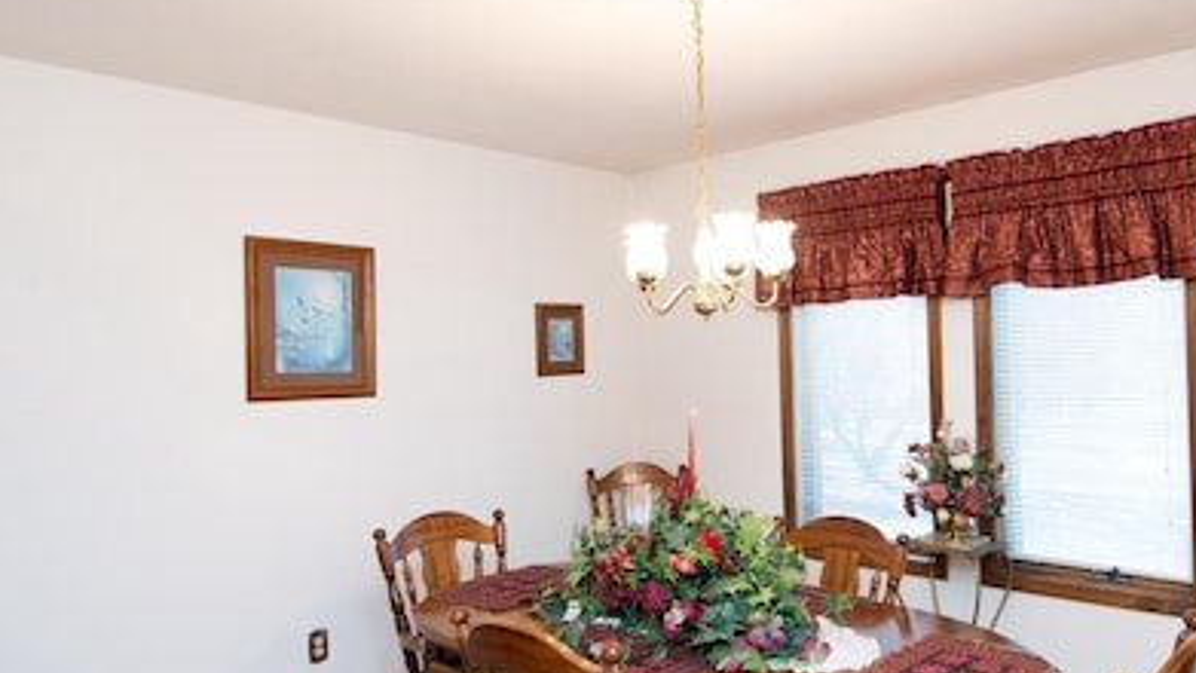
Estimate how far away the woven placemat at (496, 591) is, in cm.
293.2
